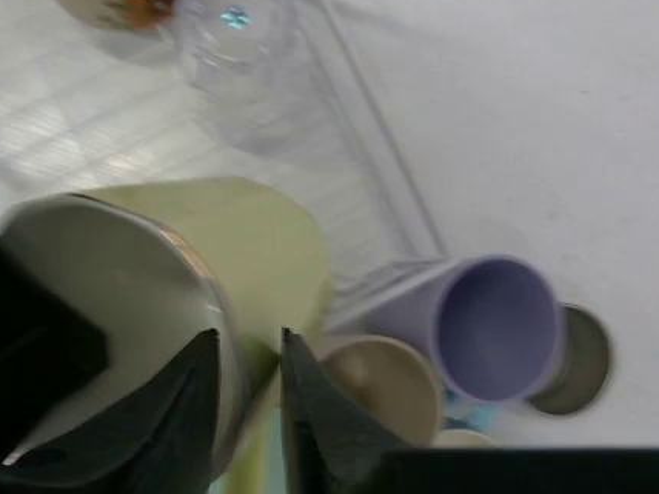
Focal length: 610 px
[request] Would advancing the gripper 60mm along its pointing direction carry the fingertips beyond the point level with the cup?
[reply] No
[request] Based on the image, should the gripper go left or right to retreat from the dish rack @ [36, 102]?
[reply] Right
[request] Considering only the image's vertical axis, to reach the cup, which way does the dish rack @ [36, 102] need to move?
[reply] Down
